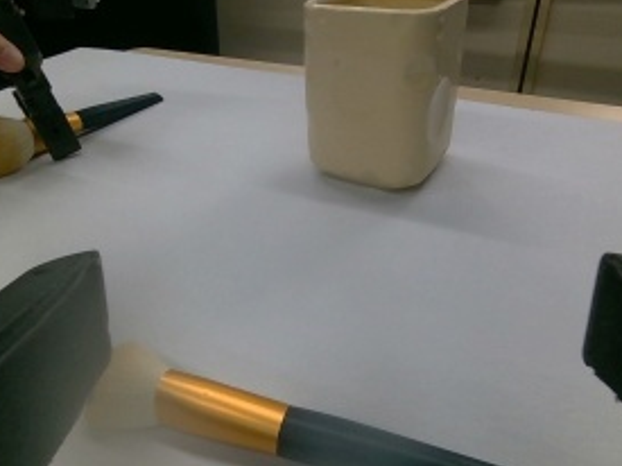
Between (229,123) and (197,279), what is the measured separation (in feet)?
0.693

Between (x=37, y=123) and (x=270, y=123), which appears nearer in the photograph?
(x=37, y=123)

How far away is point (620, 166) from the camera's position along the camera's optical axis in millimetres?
335

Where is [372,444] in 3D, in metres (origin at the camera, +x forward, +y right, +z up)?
(0.158, 0.020, -0.068)

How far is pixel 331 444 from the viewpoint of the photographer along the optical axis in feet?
0.523

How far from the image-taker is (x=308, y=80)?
29.8cm

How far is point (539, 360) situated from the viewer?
20.0 cm

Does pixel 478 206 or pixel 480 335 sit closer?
pixel 480 335

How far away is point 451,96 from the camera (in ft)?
1.025

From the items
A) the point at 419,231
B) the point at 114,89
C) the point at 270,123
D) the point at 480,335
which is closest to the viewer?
the point at 480,335

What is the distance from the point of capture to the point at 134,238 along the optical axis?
11.16 inches

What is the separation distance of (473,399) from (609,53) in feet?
4.692

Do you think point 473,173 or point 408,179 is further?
point 473,173

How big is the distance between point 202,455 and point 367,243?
14.2 centimetres

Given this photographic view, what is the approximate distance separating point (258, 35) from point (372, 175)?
1.596 meters

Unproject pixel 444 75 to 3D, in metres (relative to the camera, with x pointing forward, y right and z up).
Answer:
(0.288, 0.078, 0.092)

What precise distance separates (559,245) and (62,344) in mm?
256

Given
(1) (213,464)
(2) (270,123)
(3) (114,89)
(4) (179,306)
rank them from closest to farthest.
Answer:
(1) (213,464) → (4) (179,306) → (2) (270,123) → (3) (114,89)

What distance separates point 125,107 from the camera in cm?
44.3

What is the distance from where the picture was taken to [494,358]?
0.203m

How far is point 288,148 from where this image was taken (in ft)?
1.237

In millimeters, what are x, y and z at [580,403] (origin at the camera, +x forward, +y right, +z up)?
(183, 100, -63)

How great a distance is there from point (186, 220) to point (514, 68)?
1395 mm
